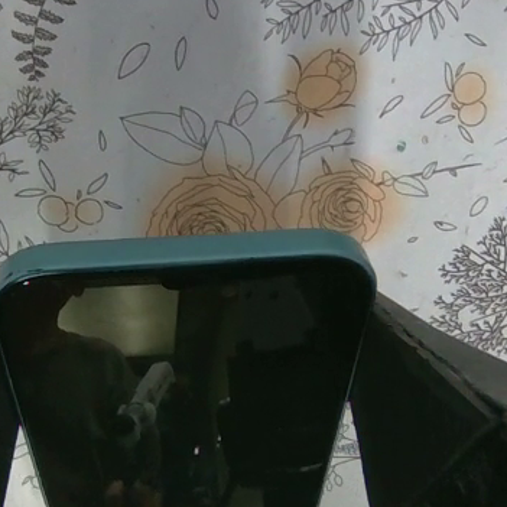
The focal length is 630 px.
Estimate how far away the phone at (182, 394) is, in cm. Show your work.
True size ≈ 6.7 cm
Edges: (13, 394), (347, 394)
Size in the image = 347 − 13 = 334 px
Depth = focal length × true size ÷ size in the image = 630 × 6.7 ÷ 334 = 12.6 cm
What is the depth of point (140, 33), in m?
0.17
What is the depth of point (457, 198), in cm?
19.6
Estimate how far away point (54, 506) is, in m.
0.14
